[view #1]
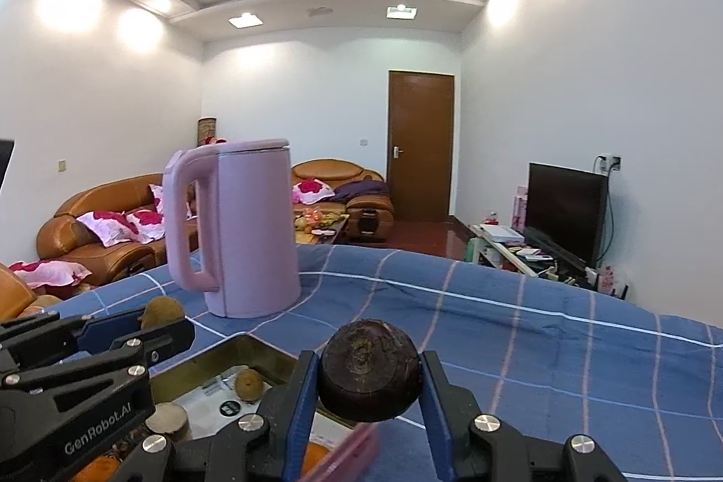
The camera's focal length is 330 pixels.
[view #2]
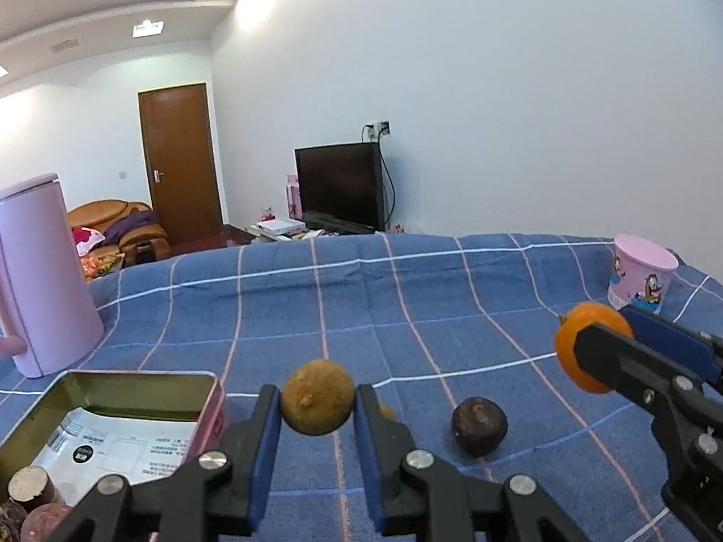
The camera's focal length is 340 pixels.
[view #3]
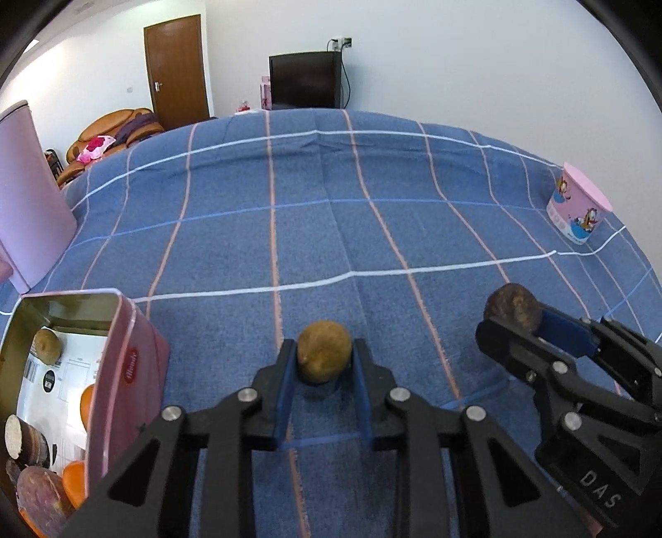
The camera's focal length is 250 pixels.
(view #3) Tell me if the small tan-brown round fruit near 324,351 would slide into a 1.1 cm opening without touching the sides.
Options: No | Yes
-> No
